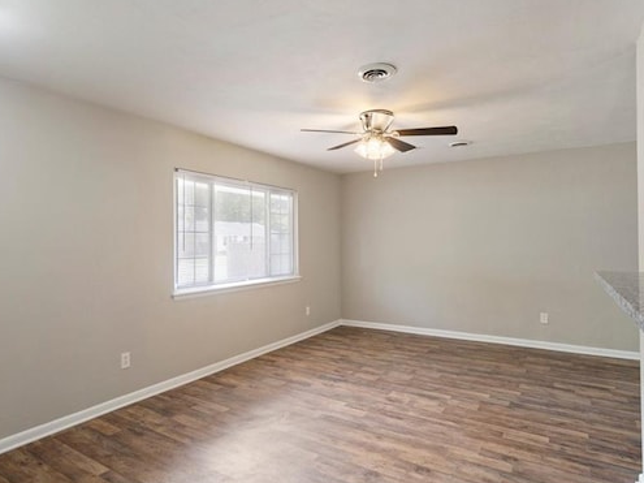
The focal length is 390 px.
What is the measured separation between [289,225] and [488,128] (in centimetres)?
267

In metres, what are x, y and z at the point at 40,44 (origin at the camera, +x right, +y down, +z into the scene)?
(-1.51, -1.06, 2.00)

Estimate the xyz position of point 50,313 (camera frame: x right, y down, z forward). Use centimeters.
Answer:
(-190, 50, 265)

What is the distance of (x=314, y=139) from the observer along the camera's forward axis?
13.3 feet

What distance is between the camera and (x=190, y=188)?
3.79 m

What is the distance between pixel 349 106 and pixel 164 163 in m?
1.72

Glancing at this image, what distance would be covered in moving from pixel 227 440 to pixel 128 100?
2517mm

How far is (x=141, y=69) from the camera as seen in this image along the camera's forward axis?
91.5 inches

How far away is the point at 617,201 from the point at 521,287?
4.56 feet

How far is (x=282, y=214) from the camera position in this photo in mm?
5193

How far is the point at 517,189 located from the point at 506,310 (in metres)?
1.53

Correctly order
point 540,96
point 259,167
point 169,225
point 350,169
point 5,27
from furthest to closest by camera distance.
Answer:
point 350,169 > point 259,167 > point 169,225 > point 540,96 > point 5,27

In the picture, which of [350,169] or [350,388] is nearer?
[350,388]

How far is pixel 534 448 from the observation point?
8.54 feet

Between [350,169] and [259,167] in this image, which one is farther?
[350,169]

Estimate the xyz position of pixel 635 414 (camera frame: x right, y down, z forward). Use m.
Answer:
(2.35, 1.30, 3.14)

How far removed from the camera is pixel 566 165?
4.77 metres

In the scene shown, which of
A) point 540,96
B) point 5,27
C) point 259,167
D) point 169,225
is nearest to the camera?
point 5,27

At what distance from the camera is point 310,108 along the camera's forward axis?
3.09 m

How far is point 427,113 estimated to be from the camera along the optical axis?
3.29 m

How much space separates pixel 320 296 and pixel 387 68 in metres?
3.91

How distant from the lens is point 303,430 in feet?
9.18

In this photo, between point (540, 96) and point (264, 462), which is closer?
point (264, 462)
